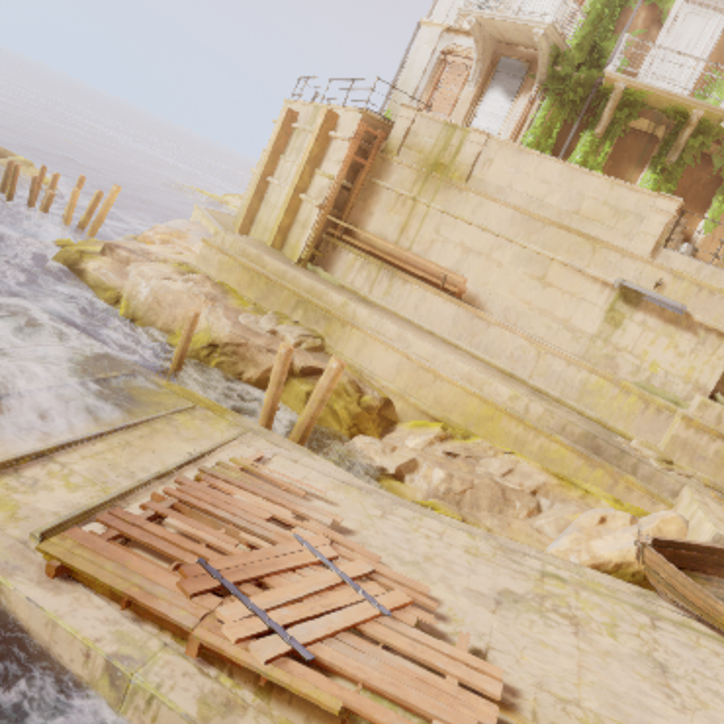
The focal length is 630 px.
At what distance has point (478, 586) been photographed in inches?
382

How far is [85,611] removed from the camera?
264 inches

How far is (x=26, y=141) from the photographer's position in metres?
47.4

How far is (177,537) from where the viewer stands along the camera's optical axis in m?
8.18

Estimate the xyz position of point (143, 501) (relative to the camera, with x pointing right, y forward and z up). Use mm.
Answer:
(-3223, 9124, -2037)

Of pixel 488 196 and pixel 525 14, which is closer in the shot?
pixel 488 196

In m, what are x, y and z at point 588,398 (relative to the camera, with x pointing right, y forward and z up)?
(5.65, 16.26, -0.87)

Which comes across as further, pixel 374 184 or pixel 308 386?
pixel 374 184

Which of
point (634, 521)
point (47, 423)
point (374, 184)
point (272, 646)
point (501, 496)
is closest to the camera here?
point (272, 646)

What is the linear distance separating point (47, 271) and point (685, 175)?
20126 millimetres

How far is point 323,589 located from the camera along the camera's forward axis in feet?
26.0

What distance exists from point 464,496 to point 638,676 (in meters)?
5.45

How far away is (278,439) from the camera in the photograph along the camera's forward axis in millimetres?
13131

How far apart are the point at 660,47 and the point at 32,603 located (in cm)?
2079

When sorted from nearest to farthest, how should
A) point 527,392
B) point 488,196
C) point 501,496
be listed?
point 501,496
point 527,392
point 488,196

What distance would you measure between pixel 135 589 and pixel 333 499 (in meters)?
4.72

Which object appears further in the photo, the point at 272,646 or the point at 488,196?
the point at 488,196

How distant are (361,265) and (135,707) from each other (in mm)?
14413

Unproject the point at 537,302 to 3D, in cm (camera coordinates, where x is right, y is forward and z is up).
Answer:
(462, 1694, 163)

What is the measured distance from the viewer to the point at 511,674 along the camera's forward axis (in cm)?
790

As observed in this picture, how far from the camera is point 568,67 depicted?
20.4 m

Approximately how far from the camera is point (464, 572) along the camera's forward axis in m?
9.99

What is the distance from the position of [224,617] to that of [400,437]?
922 cm
